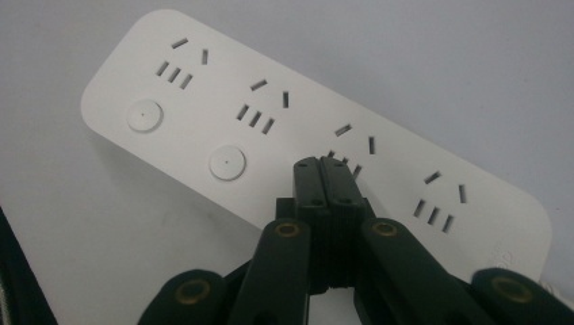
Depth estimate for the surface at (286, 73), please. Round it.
13 centimetres.
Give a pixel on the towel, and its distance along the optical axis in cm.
Towel not found.
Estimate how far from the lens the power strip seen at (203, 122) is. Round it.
13 centimetres.
